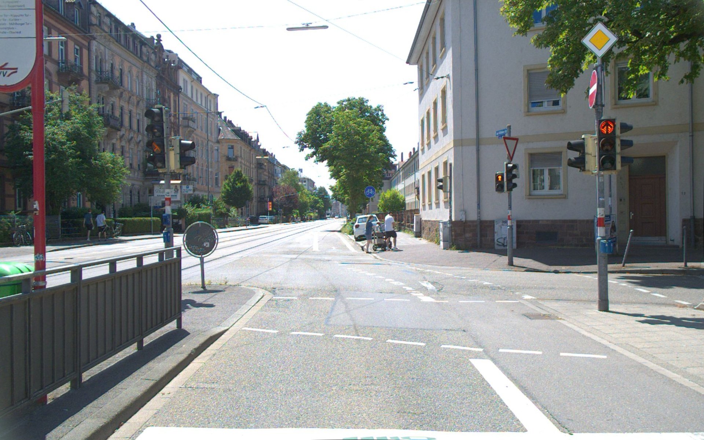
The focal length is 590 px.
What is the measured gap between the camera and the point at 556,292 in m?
11.9

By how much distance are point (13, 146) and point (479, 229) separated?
1080 inches

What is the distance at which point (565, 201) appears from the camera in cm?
2192

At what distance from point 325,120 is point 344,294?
53.0 meters

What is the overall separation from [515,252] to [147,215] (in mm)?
43204

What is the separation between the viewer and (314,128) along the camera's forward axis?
59.8m

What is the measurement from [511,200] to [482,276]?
8.43 metres

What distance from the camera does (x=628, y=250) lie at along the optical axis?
20.0m

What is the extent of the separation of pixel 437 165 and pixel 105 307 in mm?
23376

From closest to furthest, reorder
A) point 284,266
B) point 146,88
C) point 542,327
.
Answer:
point 542,327 → point 284,266 → point 146,88

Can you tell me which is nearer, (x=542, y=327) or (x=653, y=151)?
(x=542, y=327)

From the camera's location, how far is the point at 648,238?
21.4 metres

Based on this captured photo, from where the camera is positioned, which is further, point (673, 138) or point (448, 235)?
point (448, 235)

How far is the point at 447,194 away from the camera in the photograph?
2600cm

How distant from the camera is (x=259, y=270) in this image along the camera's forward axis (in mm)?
16542

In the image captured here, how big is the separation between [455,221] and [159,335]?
17564 millimetres

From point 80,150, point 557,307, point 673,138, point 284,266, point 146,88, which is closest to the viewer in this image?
point 557,307

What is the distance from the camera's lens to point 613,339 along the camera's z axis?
298 inches

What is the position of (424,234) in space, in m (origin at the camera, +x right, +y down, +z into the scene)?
(3.57, 0.93, 31.86)

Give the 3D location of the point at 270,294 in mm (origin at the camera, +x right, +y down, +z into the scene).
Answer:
(-1681, 1441, 11427)

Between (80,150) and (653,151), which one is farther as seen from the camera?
(80,150)

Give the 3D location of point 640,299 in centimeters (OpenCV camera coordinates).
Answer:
(520, 145, 1089)

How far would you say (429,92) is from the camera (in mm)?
30413
